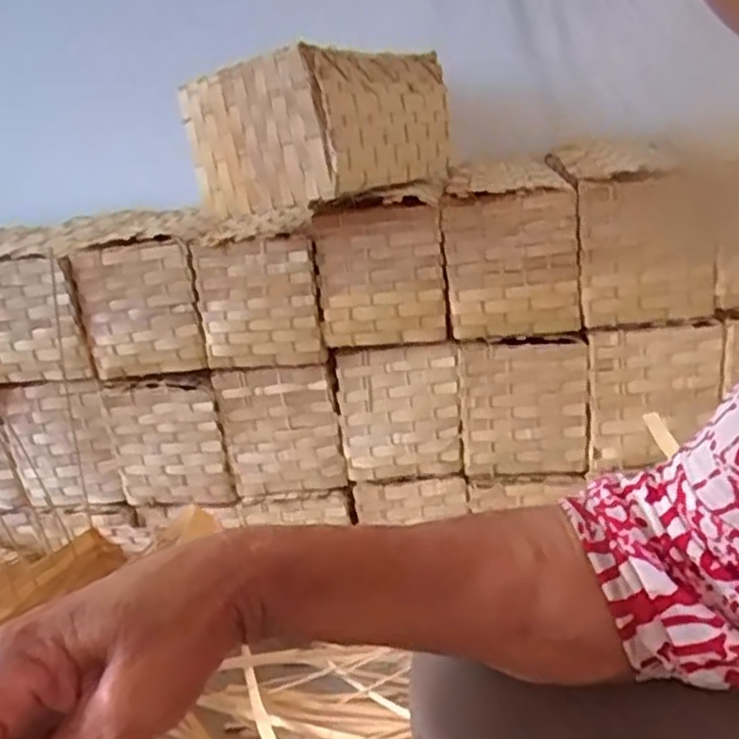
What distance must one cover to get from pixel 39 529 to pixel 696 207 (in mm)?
1158

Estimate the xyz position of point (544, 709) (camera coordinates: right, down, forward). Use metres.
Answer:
(0.082, 0.159, 0.357)

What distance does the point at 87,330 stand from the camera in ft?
3.869

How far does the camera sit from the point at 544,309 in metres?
1.083

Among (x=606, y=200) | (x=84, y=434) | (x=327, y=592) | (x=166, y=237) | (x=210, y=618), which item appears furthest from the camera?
(x=84, y=434)

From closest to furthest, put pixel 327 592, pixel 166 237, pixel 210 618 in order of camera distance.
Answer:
pixel 210 618, pixel 327 592, pixel 166 237

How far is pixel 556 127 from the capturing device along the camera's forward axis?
4.850 ft

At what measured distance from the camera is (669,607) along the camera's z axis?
0.329 meters

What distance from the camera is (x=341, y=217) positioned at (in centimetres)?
106.6

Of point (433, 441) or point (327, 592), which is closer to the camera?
point (327, 592)

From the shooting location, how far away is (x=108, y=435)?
123.6 cm

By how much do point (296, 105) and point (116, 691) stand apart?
798 millimetres

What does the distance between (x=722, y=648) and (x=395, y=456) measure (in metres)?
0.866

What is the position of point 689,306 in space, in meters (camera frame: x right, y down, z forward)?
(0.444, -0.087, 1.060)

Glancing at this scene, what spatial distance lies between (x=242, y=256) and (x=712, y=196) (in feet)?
2.124

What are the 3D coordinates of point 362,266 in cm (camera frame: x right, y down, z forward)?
(-1.0, -14.6, 108.9)

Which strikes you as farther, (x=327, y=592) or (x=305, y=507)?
(x=305, y=507)

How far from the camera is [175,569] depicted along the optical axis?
28.6cm

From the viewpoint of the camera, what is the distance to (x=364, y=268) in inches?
42.86

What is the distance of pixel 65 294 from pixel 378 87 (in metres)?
0.557

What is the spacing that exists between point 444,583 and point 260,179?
754 millimetres

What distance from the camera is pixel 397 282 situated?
1.086 metres

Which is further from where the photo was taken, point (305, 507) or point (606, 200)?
point (305, 507)
